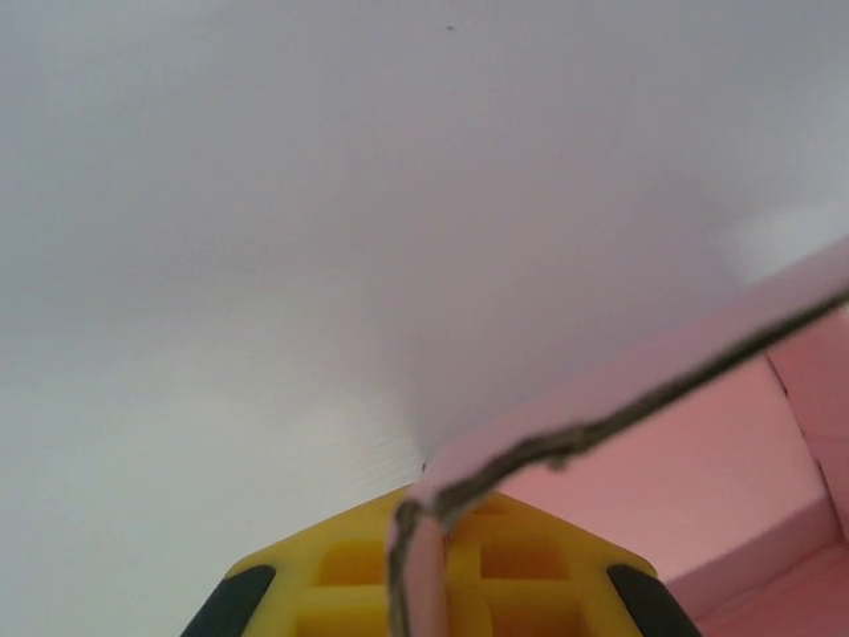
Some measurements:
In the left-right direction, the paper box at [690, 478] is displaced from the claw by 4 in to the right.
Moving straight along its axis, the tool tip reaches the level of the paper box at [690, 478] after 3 in.
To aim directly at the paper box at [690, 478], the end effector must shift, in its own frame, down.
